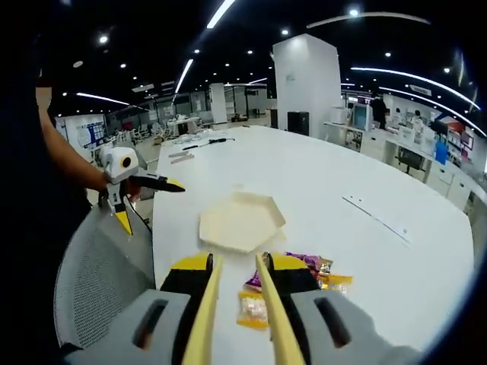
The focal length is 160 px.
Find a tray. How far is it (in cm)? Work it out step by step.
Pixel: (242, 221)
Endpoints: (198, 217), (281, 228)
Apparent span = √((281 - 198)² + (228 - 217)²) = 84 px
Physical span ≈ 20.5 cm
Depth = focal length × physical span / apparent span = 160 × 20.5 / 84 = 39.0 cm
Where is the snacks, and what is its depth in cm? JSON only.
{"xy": [325, 266], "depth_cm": 25.0}
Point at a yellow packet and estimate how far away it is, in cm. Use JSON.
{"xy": [251, 307], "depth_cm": 19.7}
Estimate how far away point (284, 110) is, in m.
3.090
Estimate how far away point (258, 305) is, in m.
0.201
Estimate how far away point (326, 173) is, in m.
0.620
